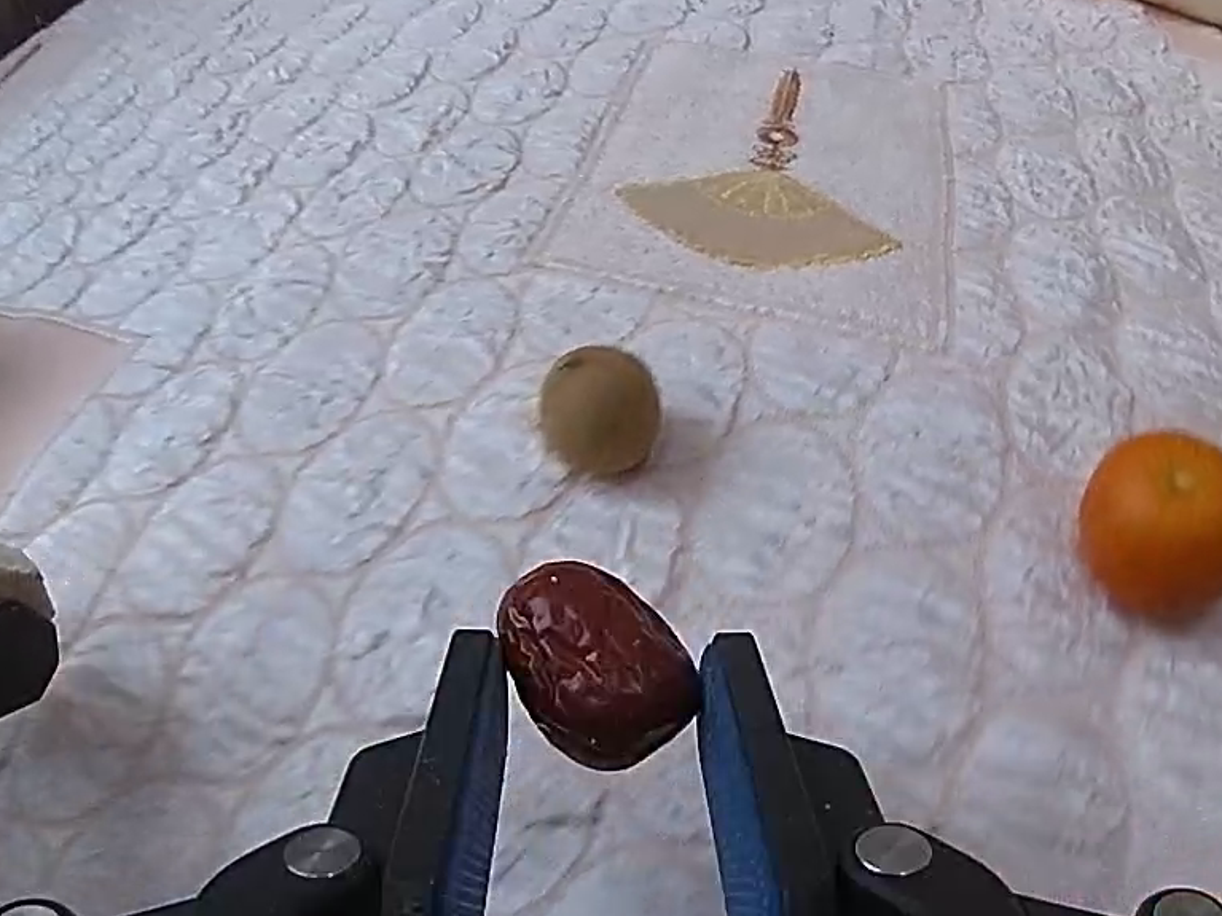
<question>Determine whether the red date is narrower than 1 centimetre.</question>
<answer>Nope.</answer>
<question>distance from camera to the orange at (x=1163, y=510)? Say it as you would aloud.</question>
<answer>Fourteen centimetres.</answer>
<question>How far away does the red date sit from the point where this was shot? Say it as you would aloud.</question>
<answer>Eleven centimetres.</answer>
